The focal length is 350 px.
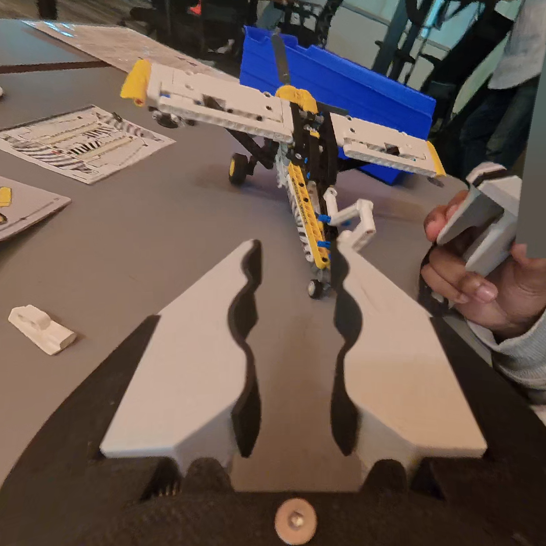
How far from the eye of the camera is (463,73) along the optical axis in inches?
74.52

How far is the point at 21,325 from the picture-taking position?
0.648ft

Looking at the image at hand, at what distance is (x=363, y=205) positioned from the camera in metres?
0.212

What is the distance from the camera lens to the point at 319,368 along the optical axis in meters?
0.227

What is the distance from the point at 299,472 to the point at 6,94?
45.5cm

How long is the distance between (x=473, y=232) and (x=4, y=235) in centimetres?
31.5

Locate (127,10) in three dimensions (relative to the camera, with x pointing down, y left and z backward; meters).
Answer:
(-2.720, 1.478, -3.888)

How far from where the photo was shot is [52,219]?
268 millimetres

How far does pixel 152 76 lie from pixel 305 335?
0.723 ft

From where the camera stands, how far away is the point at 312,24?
4.359 meters

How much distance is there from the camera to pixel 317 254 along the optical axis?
0.846 feet

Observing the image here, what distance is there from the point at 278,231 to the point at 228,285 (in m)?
0.234

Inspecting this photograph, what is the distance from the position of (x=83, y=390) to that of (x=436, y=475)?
70 mm

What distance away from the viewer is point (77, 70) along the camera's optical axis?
49.8 cm

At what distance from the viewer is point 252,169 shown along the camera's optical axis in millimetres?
376

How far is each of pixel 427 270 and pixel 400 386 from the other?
238 mm

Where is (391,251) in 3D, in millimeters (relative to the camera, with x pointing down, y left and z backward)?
(-22, -129, -368)

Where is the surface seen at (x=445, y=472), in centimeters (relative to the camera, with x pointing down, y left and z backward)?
(3.4, -3.0, -5.7)
